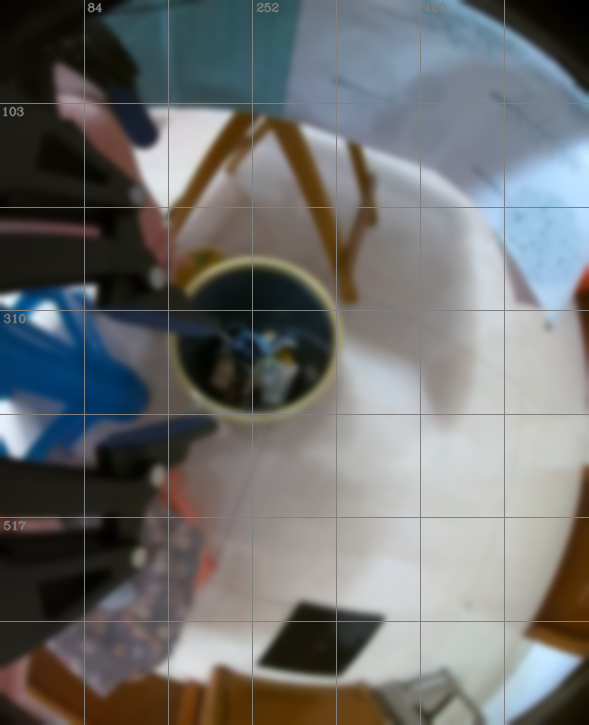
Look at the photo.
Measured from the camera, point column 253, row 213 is 0.90 m away.
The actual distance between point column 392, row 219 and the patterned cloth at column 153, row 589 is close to 1.32 m.
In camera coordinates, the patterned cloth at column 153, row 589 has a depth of 0.26 m.
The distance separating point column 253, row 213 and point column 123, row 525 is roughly 1.05 m.
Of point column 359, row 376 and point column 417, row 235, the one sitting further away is point column 417, row 235.
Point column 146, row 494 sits 0.07 m from the camera.
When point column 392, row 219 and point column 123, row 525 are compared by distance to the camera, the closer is point column 123, row 525.
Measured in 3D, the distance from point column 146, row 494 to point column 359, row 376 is 0.74 m.
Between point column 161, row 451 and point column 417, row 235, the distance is 1.20 m.
